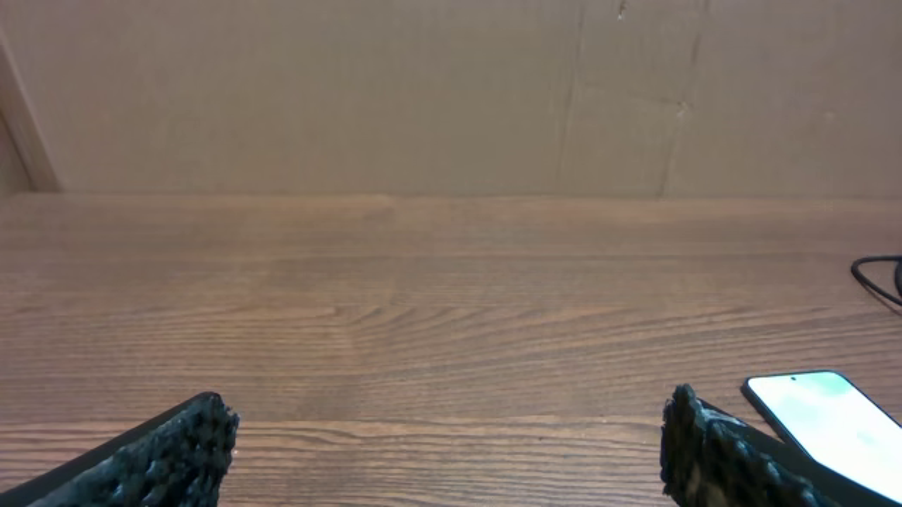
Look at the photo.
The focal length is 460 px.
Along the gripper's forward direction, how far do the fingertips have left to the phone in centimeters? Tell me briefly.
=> The gripper's remaining advance to be level with the phone is 15.1 cm.
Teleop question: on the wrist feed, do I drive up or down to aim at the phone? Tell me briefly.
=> From the wrist cam's viewpoint, getting the tool on the phone means going down.
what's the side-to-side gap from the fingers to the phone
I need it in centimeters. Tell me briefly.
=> The lateral offset of the phone from the gripper fingertips is 24.3 cm right.
